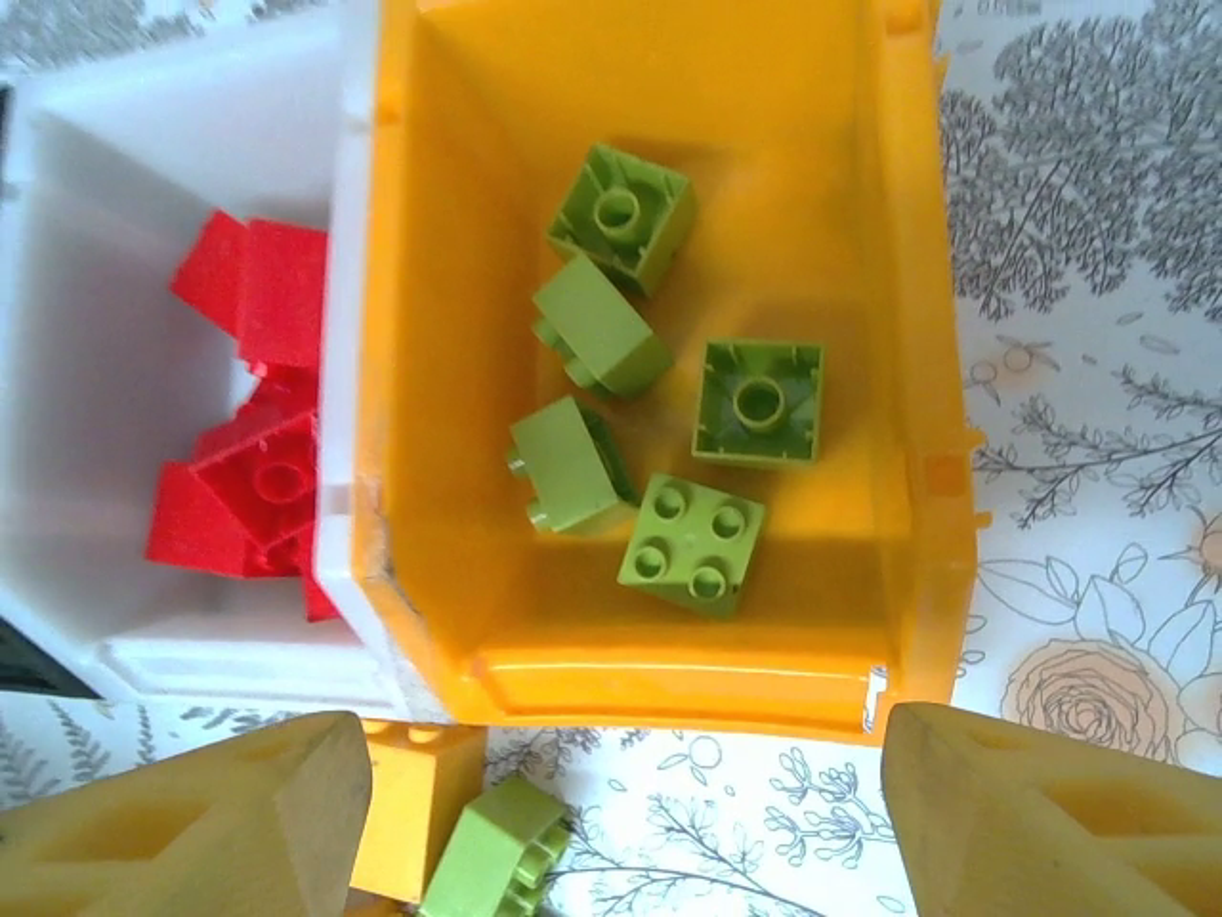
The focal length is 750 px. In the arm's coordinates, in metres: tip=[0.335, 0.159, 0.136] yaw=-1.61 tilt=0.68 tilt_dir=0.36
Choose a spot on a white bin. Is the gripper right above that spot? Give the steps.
White bin: at (115, 211)
Going straight down, the gripper lands at: (725, 676)
Gap right in the picture ≈ -0.180 m
Gap up in the picture ≈ 0.136 m
Picture right, in the arm's axes = (cos(yaw), sin(yaw)) = (cos(-1.61), sin(-1.61)) = (-0.039, -0.999)
Picture up, in the arm's axes = (-sin(yaw), cos(yaw)) = (0.999, -0.039)
Move = gap right × picture right + gap up × picture up = -0.180 × (-0.039, -0.999) + 0.136 × (0.999, -0.039) = (0.143, 0.175) m
Target = tip + move = (0.335, 0.159) + (0.143, 0.175) = (0.478, 0.334) m
Length of the move = √(0.143² + 0.175²) = 0.226 m
Lined up (within 0.02 m)? 0.226 ≥ 0.02, so no
